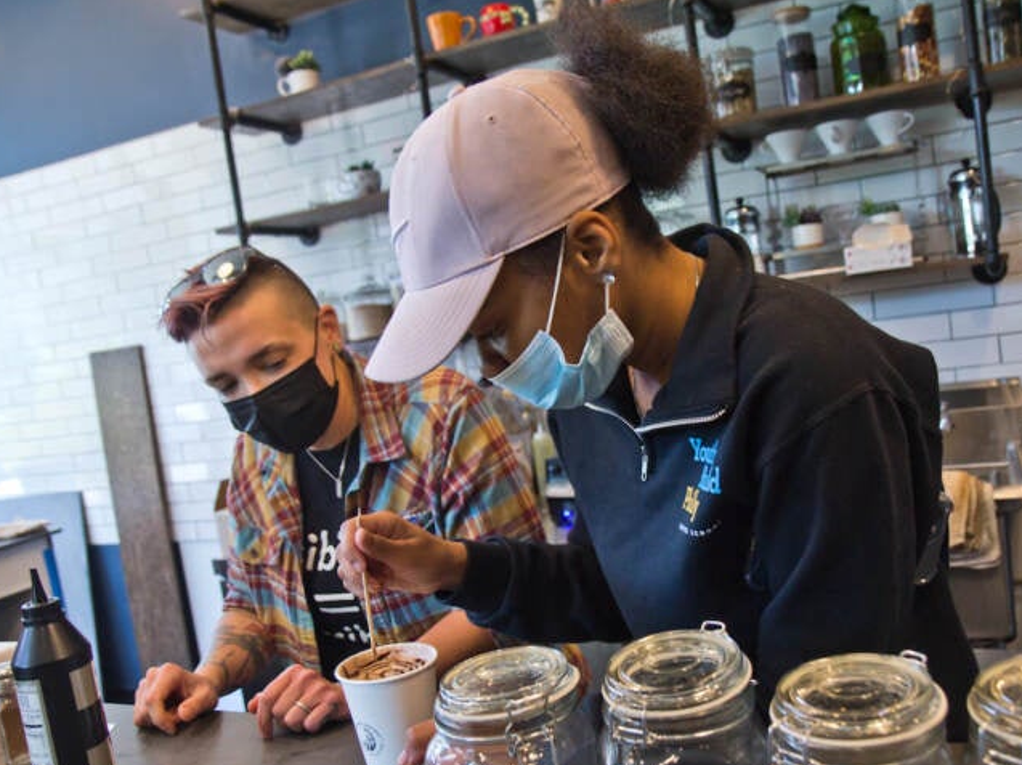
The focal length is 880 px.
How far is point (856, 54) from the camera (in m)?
3.230
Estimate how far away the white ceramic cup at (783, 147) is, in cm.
332.8
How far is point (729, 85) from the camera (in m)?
3.369
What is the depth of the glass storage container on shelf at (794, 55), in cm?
331.4
